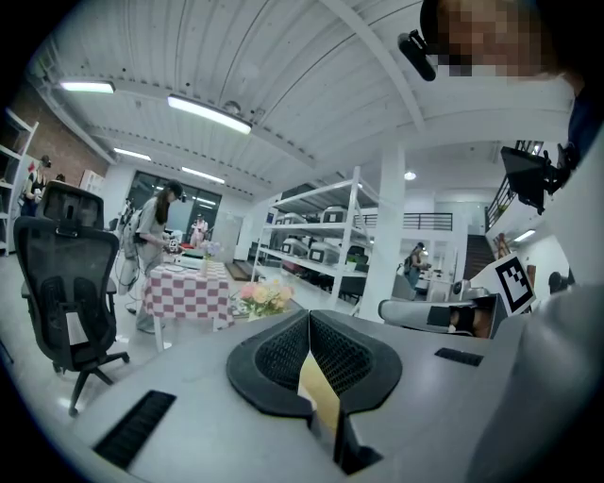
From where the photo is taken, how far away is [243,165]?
3.264 metres

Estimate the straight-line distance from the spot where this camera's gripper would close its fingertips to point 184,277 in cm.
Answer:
120.9

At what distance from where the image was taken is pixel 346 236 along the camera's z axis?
47.08 inches

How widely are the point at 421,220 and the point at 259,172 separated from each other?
23.219 feet

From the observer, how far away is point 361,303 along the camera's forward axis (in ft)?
4.642

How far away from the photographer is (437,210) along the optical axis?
203.75 inches

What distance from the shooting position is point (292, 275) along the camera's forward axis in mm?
2474

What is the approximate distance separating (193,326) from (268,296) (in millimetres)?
1728

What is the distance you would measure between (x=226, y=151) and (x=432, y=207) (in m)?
8.121

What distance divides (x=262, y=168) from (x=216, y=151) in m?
1.187

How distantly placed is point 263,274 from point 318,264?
1.110 metres

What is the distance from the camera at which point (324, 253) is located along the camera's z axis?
1.600m

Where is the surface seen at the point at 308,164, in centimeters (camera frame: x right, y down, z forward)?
(2.6, -145.0, 254.9)

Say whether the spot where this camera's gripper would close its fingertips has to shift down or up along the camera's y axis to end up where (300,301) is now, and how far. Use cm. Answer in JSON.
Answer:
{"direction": "down", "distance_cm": 61.1}

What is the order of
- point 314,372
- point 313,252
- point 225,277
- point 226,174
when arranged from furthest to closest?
point 226,174 > point 313,252 > point 225,277 > point 314,372

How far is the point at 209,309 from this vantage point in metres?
0.961

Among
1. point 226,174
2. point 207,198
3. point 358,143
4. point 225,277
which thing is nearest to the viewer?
point 225,277

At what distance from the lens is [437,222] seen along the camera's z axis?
5.110m

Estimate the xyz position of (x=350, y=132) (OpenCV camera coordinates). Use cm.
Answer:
(64.5, -159.2, 177.0)

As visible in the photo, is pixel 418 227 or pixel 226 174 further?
pixel 418 227

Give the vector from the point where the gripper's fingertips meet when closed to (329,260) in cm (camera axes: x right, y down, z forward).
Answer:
(25.9, 18.7, 152.1)

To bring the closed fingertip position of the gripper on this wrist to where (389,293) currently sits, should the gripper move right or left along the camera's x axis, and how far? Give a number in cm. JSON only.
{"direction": "right", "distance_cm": 85.3}

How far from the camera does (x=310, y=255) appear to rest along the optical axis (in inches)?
69.45

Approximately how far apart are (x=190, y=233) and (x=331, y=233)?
497.8 cm

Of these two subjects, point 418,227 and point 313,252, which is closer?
point 313,252

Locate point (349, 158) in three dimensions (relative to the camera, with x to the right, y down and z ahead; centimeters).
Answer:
(69.9, -134.4, 209.7)

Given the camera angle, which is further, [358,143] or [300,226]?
[358,143]
